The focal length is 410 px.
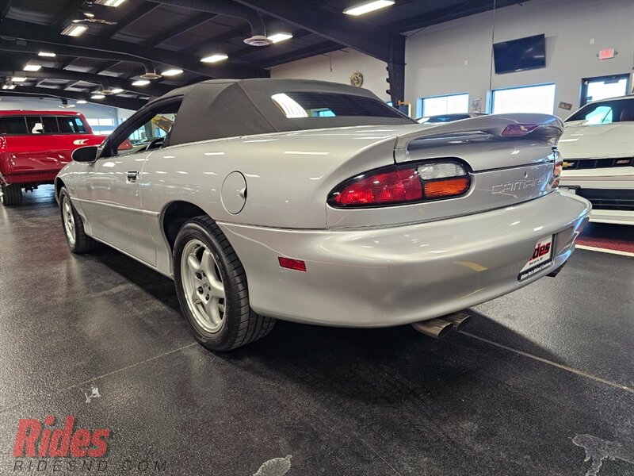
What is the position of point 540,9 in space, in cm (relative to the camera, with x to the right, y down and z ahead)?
(499, -510, 913)

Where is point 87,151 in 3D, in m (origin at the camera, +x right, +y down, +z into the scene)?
(-1.66, -0.62, 2.96)

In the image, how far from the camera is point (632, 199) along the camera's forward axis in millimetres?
3594

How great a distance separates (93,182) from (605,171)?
428 cm

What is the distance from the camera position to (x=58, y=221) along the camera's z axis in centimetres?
586

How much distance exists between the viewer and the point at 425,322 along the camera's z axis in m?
1.46

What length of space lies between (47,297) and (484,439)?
278 cm

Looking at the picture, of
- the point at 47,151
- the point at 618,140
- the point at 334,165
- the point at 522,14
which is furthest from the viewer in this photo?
the point at 522,14

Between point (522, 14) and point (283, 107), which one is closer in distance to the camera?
point (283, 107)

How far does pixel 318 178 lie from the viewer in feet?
4.49

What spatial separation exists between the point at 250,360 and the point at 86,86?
95.1 ft

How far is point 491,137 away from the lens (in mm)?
1593

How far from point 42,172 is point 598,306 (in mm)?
7839

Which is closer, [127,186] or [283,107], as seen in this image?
[283,107]

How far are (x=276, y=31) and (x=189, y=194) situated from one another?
1057 centimetres

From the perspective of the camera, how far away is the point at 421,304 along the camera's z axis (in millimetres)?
1369

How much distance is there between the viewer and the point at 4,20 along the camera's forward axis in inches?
420

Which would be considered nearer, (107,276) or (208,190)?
(208,190)

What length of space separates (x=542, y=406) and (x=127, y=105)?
96.5 ft

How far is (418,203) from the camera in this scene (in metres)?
1.39

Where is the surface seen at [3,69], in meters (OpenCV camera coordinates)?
(-12.19, -6.55, 15.93)

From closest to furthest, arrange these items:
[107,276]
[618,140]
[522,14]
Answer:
[107,276] < [618,140] < [522,14]

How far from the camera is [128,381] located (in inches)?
69.2
